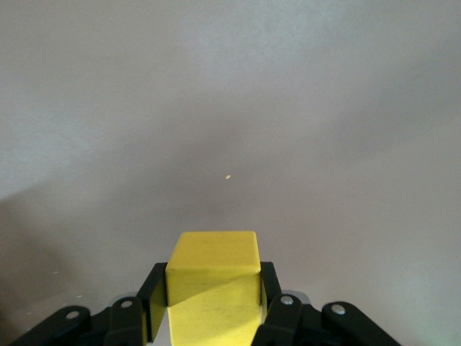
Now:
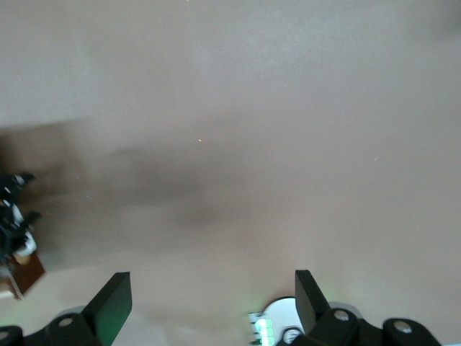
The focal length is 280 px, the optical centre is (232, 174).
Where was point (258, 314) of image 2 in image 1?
out of view
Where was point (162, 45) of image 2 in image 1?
[123, 41]
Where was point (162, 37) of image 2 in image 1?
[120, 27]
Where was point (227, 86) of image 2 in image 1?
[251, 83]
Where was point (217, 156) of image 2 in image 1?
[256, 199]
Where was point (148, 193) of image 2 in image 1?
hidden
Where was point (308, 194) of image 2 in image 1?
[416, 225]
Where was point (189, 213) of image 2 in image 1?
hidden
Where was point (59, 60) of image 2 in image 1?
out of view
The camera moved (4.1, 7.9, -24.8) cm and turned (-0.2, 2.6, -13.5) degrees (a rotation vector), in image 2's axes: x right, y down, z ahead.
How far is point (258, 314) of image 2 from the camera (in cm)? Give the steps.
In image 1: out of view, so can't triangulate
Depth by eye ≈ 77.9 cm
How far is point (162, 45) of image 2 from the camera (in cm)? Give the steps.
In image 1: (123, 41)
Lens distortion: small
With the camera's turn undone = (123, 41) rotated by (0.2, -2.6, 13.5) degrees = (143, 14)
Disparity in y = 14 − 45 = -31 px
Pixels from centre = 14 − 174 = -160 px
Depth = (focal length × move down − pixels from centre × move ahead) ÷ disparity = (280 × 7.9 − (-160) × (-24.8)) ÷ (-31) = (2212 − 3968) ÷ (-31) = -1756 ÷ (-31) = 56.6 cm
